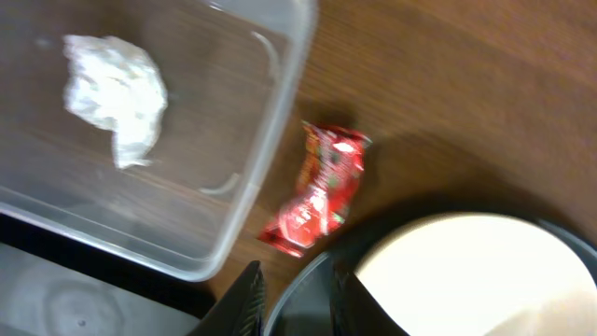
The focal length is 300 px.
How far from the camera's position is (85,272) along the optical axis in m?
0.293

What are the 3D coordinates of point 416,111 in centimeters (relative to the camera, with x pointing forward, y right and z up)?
(26.0, 10.0, 5.0)

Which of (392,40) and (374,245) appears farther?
(374,245)

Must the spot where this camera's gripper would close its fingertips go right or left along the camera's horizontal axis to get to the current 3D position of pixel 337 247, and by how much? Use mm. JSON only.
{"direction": "right", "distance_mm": 36}

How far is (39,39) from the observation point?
0.255m

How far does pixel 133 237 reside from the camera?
0.290 meters

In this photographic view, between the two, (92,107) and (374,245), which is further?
(374,245)

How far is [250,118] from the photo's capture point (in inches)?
10.36

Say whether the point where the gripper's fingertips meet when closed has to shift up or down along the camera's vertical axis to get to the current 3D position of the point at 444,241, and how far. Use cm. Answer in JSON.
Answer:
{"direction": "down", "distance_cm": 2.9}

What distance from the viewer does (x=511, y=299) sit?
0.283 meters

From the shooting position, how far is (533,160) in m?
0.265

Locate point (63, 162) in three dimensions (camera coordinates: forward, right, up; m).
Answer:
(0.277, -0.218, 0.006)

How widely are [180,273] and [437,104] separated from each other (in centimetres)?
28.5

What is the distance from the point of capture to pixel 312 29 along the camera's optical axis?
24.9cm

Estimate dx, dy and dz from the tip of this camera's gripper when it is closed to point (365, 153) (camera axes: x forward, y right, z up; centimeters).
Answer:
(17.2, 5.9, 4.8)

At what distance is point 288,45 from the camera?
250mm

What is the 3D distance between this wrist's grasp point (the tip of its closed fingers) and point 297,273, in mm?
207

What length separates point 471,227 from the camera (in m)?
0.249

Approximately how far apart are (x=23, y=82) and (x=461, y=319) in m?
0.456

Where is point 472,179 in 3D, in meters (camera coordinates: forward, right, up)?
(0.269, 0.155, -0.009)

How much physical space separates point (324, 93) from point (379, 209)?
0.115 m

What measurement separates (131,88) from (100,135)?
0.285 ft

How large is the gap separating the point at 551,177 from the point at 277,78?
258 millimetres

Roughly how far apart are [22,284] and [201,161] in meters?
0.223
